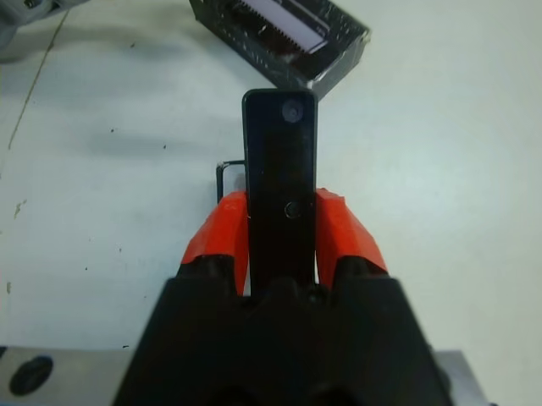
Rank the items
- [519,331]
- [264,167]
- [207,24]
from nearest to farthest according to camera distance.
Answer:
[264,167]
[519,331]
[207,24]

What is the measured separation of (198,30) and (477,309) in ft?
0.85

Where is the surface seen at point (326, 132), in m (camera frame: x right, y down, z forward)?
(0.031, -0.057, 0.165)

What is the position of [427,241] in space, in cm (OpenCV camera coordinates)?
(8.9, 1.4, 15.2)

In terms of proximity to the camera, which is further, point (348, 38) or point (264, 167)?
point (348, 38)

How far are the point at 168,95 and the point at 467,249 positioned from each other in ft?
0.71

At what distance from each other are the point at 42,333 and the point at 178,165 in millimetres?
126

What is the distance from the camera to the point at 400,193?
0.16 metres

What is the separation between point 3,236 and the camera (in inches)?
6.03

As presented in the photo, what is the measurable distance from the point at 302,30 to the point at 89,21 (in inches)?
6.45

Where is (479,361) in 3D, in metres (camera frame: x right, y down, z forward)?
(0.113, 0.080, 0.139)

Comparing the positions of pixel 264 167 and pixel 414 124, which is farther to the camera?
pixel 414 124

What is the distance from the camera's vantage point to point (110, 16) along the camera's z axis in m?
0.18

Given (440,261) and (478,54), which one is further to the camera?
(478,54)

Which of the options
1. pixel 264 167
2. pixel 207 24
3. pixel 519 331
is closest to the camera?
pixel 264 167

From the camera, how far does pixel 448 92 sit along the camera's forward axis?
0.559 ft

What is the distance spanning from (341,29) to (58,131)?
0.635ft

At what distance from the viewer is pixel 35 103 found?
0.559ft

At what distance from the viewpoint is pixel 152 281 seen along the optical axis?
0.487ft

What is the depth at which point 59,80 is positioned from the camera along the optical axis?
6.84 inches

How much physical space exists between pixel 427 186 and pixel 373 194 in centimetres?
3.4

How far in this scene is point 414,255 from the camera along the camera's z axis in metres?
0.15

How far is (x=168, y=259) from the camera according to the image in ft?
0.49
